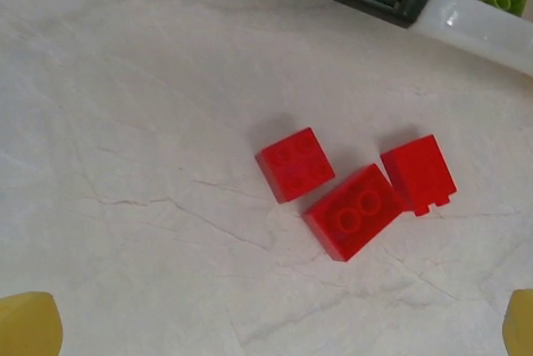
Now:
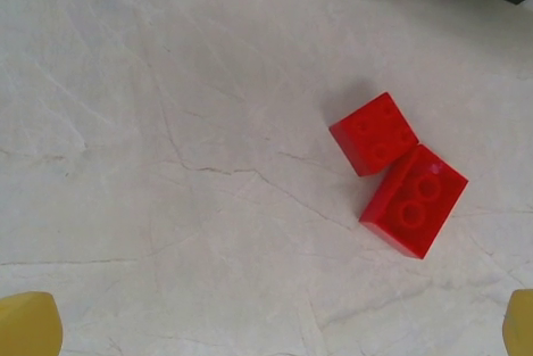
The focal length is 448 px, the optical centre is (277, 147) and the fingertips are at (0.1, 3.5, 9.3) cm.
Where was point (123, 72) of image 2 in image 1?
[34, 114]
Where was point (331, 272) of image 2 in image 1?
[249, 290]
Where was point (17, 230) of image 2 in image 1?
out of view
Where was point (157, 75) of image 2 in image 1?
[69, 115]
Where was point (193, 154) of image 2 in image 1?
[108, 188]
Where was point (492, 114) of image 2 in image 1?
[395, 129]
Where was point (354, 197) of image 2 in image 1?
[268, 218]
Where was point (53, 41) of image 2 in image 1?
out of view
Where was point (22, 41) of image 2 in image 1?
out of view
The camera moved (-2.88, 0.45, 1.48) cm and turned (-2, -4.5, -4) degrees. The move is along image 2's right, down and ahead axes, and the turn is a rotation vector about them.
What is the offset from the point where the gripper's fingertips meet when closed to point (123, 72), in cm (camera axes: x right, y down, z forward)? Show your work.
Same point in image 1: (34, 114)
Lens distortion: small
With the camera's turn undone = (34, 114) rotated by (2, 4.5, 4) degrees = (80, 85)
Parallax in x = 80 − 123 = -43 px
Pixels from centre = 80 − 277 = -197 px
Depth = (focal length × move right − pixels from centre × move ahead) ÷ parallax = (448 × (-2.88) − (-197) × 1.48) ÷ (-43) = (-1290.24 − (-291.56)) ÷ (-43) = -998.68 ÷ (-43) = 23.2 cm
Right of the camera = (x − centre x) × depth ÷ focal length = (123 − 277) × 23.2 ÷ 448 = -8.0 cm
Down from the camera = (y − centre y) × depth ÷ focal length = (72 − 147) × 23.2 ÷ 448 = -3.9 cm
Offset = (right, down, depth) − fingertips = (-8.0, -3.9, 23.2) − (0.1, 3.5, 9.3) = (-8.1, -7.4, 13.9) cm
Between the fingers? no
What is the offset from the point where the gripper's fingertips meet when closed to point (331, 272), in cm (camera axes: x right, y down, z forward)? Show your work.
Same point in image 1: (249, 290)
Lens distortion: small
With the camera's turn undone = (249, 290) rotated by (2, 4.5, 4) degrees = (275, 272)
Parallax in x = 275 − 331 = -56 px
Pixels from centre = 275 − 277 = -2 px
Depth = (focal length × move right − pixels from centre × move ahead) ÷ parallax = (448 × (-2.88) − (-2) × 1.48) ÷ (-56) = (-1290.24 − (-2.96)) ÷ (-56) = -1287.28 ÷ (-56) = 23.0 cm
Right of the camera = (x − centre x) × depth ÷ focal length = (331 − 277) × 23.0 ÷ 448 = 2.8 cm
Down from the camera = (y − centre y) × depth ÷ focal length = (272 − 147) × 23.0 ÷ 448 = 6.4 cm
Offset = (right, down, depth) − fingertips = (2.8, 6.4, 23.0) − (0.1, 3.5, 9.3) = (2.7, 2.9, 13.7) cm
Between the fingers? no
